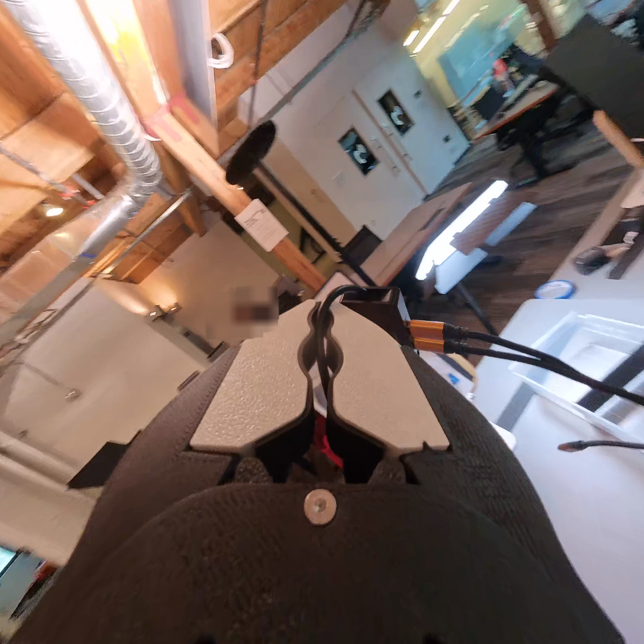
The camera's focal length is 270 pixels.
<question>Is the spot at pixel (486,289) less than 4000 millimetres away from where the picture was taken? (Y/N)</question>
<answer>Y</answer>
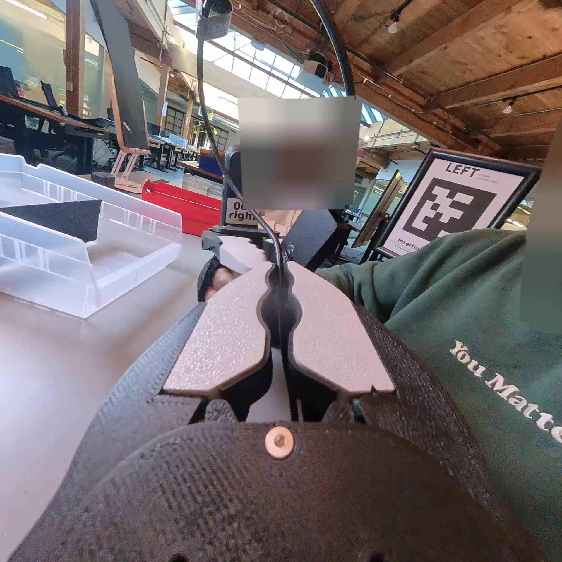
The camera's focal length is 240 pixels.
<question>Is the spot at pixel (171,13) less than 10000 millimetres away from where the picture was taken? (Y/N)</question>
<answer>Y</answer>
